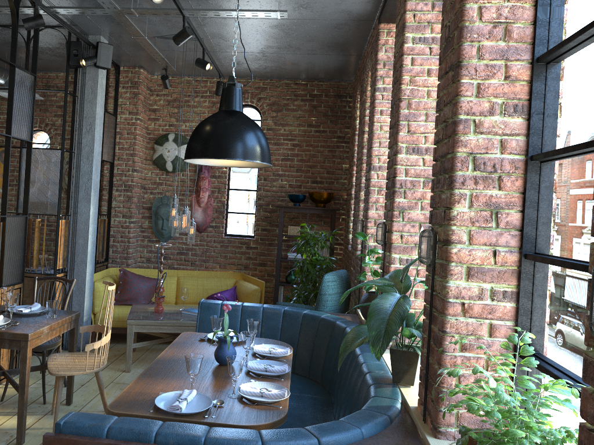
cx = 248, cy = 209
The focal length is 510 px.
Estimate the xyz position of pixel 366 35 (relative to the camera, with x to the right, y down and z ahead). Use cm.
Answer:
(112, -166, 487)

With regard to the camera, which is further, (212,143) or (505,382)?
(212,143)

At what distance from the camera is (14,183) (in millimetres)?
7056

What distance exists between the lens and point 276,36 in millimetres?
5047

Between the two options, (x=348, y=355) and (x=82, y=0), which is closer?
(x=348, y=355)

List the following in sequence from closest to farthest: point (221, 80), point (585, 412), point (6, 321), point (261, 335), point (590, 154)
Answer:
point (585, 412), point (590, 154), point (6, 321), point (261, 335), point (221, 80)

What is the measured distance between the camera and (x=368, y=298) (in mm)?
3693

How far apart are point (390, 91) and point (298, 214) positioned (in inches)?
105

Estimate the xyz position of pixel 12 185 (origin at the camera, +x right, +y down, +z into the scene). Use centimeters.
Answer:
(-326, -33, 705)

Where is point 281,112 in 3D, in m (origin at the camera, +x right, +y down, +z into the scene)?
(0.43, -1.26, 6.66)

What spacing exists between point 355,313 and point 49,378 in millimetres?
2798

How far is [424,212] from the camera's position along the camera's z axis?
119 inches

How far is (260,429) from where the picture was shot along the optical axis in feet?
7.36

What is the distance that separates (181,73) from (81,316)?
3.31 m

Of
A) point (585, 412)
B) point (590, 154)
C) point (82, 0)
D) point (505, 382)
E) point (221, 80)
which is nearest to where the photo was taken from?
point (585, 412)

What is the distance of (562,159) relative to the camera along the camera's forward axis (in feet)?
5.34

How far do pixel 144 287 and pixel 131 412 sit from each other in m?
3.83

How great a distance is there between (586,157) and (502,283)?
0.52m

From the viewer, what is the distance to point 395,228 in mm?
3028

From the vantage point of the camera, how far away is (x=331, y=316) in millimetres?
3881

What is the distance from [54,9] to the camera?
4678mm

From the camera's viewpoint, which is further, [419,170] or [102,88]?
[102,88]

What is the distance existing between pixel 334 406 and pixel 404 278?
1182 mm
